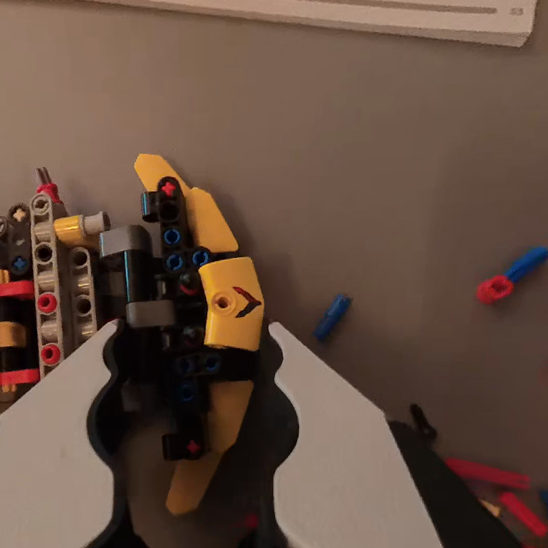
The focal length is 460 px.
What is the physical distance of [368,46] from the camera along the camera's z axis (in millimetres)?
191

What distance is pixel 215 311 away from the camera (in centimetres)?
13.4

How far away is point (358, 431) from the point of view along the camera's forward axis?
0.294 feet

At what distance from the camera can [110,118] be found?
0.18 meters

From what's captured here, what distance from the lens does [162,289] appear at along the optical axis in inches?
5.53

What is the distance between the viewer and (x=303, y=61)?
0.19m

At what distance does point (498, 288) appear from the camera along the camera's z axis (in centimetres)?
16.4

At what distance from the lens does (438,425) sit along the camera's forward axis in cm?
15.3

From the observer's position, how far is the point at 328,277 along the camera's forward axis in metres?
0.17

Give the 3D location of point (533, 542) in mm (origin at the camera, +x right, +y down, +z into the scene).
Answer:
(79, 85, 143)
